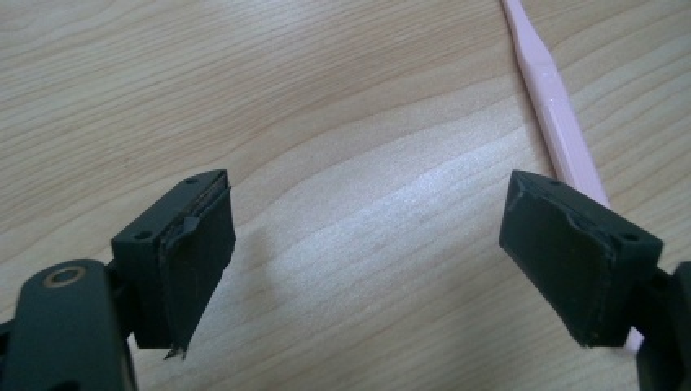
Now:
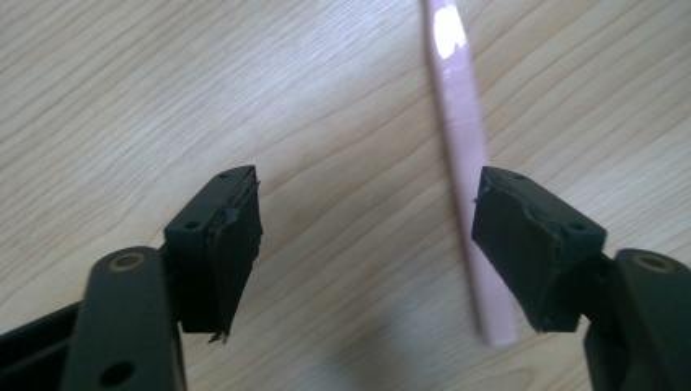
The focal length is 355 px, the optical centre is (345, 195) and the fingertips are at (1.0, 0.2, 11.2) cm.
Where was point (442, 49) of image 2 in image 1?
[530, 60]
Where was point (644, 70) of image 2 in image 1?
out of view
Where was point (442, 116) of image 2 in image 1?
[536, 108]
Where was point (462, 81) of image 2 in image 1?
[554, 84]
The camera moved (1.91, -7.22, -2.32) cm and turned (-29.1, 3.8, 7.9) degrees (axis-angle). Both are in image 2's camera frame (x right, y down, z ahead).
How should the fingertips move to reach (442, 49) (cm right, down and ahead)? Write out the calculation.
In image 1: (530, 60)
Lens distortion: small
Corrected for the turn = (530, 60) rotated by (29.1, -3.8, -7.9) degrees = (534, -254)
Parallax in y = -254 - 49 = -303 px
Pixels from centre = -254 - 195 = -449 px
Depth = (focal length × move down - pixels from centre × move ahead) / parallax = (355 × (-7.22) - (-449) × (-2.32)) / (-303) = (-2563.1 - 1041.68) / (-303) = -3604.78 / (-303) = 11.9 cm
Right of the camera = (x - centre x) × depth / focal length = (442 - 345) × 11.9 / 355 = 3.3 cm
Down from the camera = (y - centre y) × depth / focal length = (49 - 195) × 11.9 / 355 = -4.9 cm
From the fingertips = (right, down, depth) - fingertips = (3.3, -4.9, 11.9) - (1.0, 0.2, 11.2) = (2.3, -5.1, 0.7) cm
Between the fingers? no
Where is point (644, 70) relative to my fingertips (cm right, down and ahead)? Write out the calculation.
In image 1: out of view, so can't triangulate
Depth by eye ≈ 12.5 cm
Right of the camera = (x - centre x) × depth / focal length = (644 - 345) × 12.5 / 355 = 10.5 cm
Down from the camera = (y - centre y) × depth / focal length = (70 - 195) × 12.5 / 355 = -4.4 cm
From the fingertips = (right, down, depth) - fingertips = (10.5, -4.4, 12.5) - (1.0, 0.2, 11.2) = (9.5, -4.6, 1.3) cm
Between the fingers? no
